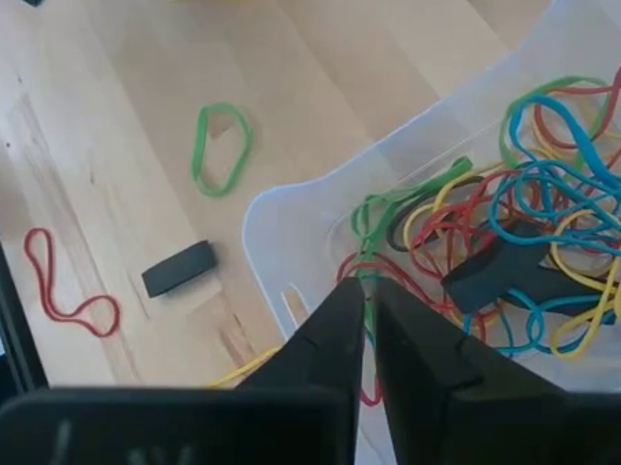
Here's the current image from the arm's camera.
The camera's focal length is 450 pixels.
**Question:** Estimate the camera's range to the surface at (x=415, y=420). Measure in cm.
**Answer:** Looks like 6.7 centimeters.

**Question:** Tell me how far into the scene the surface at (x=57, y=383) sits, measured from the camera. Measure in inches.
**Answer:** 14.5 inches or so.

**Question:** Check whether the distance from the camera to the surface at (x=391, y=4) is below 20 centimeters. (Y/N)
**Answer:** N.

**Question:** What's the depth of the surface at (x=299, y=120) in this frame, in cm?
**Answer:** I'd estimate 30.3 centimeters.

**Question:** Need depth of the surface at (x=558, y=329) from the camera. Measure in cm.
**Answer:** The depth is 21.6 centimeters.

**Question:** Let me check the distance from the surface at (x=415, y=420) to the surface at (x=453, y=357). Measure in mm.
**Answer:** Around 11 millimeters, point to point.

